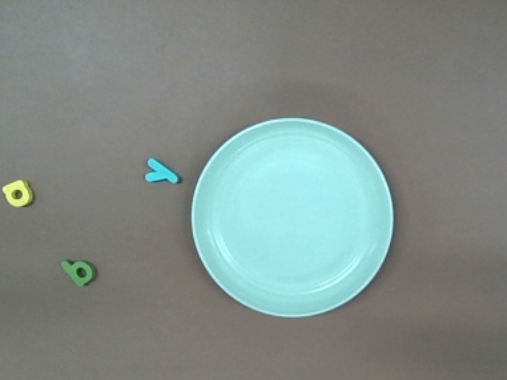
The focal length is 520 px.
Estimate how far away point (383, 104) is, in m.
0.510
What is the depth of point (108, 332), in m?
0.561
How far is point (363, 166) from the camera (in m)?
0.503
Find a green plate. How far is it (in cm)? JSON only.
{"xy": [290, 217], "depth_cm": 52.7}
